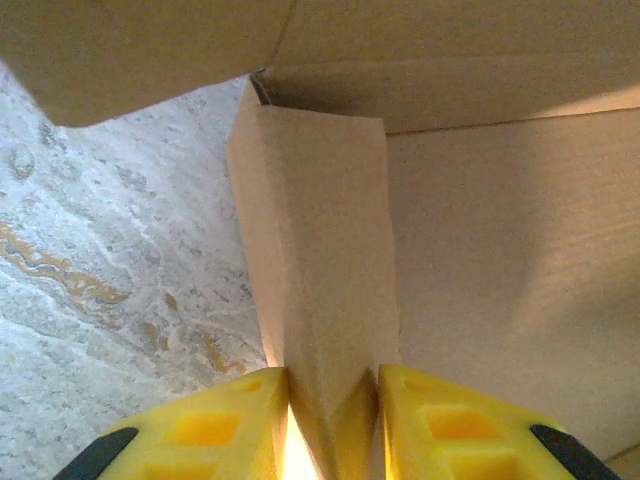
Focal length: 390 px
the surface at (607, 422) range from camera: 0.161 m
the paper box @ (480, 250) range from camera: 0.136 m
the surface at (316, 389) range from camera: 0.075 m
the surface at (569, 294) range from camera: 0.152 m
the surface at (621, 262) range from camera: 0.163 m
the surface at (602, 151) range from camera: 0.157 m
